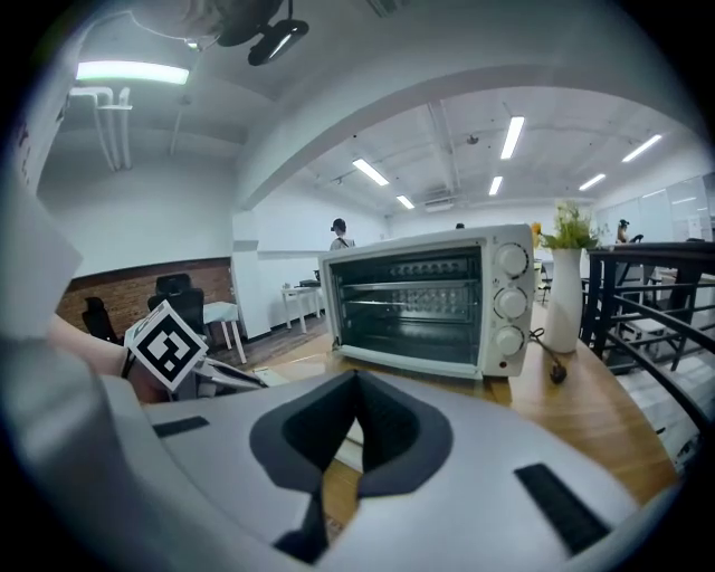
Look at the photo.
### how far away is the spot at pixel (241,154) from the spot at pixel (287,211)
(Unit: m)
I get 1.33 m.

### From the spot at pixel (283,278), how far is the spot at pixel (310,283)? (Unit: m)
Best guess: 0.60 m.

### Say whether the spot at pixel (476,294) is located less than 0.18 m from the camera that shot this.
No

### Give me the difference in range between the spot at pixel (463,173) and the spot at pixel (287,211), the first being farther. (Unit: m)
About 0.68 m.

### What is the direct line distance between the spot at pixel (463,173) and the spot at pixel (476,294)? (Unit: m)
About 5.37 m.

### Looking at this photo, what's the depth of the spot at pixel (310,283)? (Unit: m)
Close to 3.00 m.

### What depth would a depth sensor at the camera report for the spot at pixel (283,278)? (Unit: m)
3.11 m, roughly.

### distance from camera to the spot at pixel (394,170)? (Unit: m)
Approximately 3.69 m.

